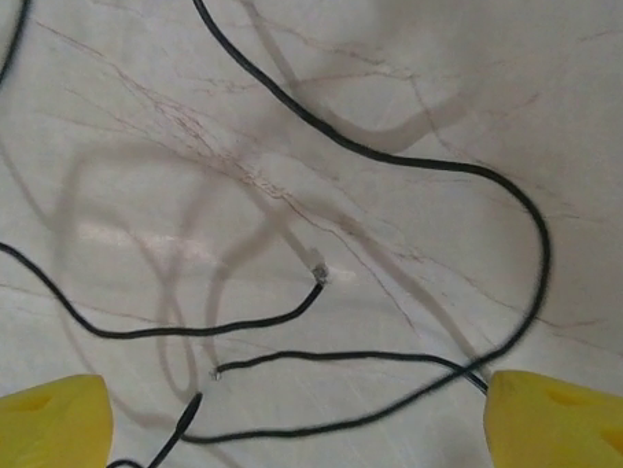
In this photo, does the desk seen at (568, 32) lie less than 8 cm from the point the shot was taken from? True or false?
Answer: False
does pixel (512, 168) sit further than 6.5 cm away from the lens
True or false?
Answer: True
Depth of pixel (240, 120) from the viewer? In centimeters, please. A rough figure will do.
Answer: 12 cm
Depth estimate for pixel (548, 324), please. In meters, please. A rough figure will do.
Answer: 0.12 m
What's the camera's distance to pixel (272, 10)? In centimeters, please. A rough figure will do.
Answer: 11 cm
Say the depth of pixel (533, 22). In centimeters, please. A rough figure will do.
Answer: 10 cm
